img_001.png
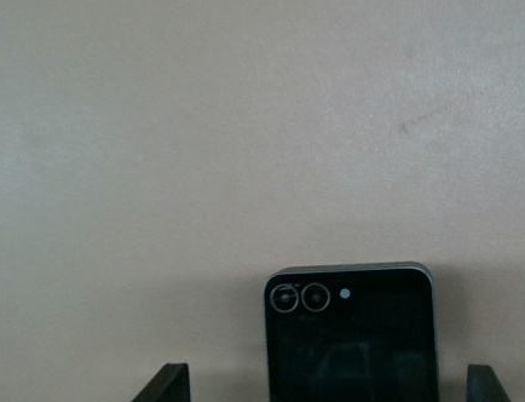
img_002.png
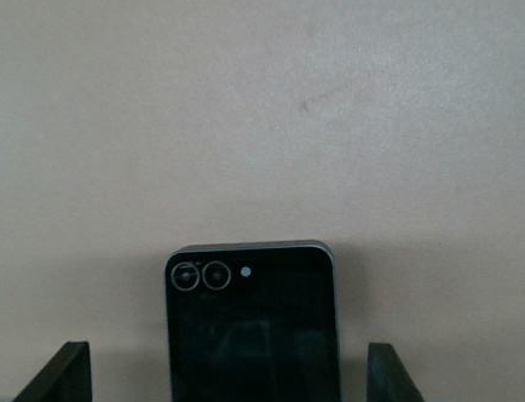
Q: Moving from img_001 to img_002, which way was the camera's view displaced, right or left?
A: Right.
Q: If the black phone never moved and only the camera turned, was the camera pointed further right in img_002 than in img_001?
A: Yes.
